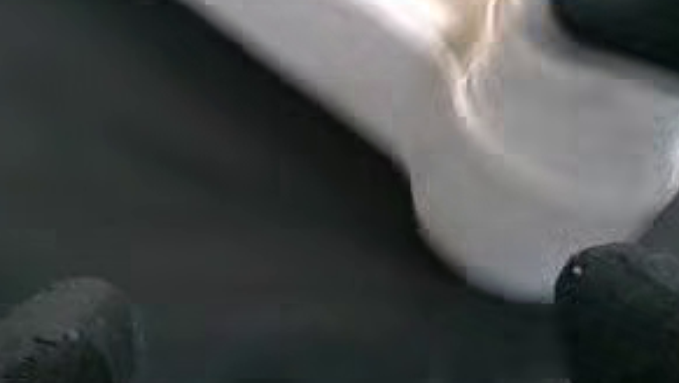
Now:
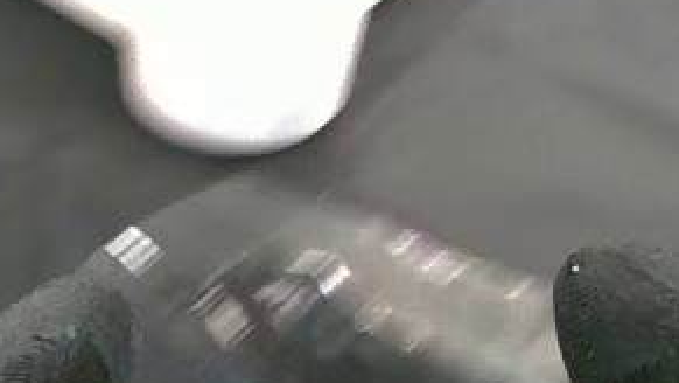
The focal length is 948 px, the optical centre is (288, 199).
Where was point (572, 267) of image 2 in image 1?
on the gripper
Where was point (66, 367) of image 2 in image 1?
on the gripper
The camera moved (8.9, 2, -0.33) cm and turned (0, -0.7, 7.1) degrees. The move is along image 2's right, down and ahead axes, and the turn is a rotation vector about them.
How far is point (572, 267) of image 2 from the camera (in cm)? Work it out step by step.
Match in image 1: it moves with the camera, so can't triangulate
Estimated depth ≈ 9.8 cm
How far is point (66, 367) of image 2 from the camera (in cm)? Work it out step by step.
Match in image 1: it moves with the camera, so can't triangulate
Estimated depth ≈ 8.1 cm
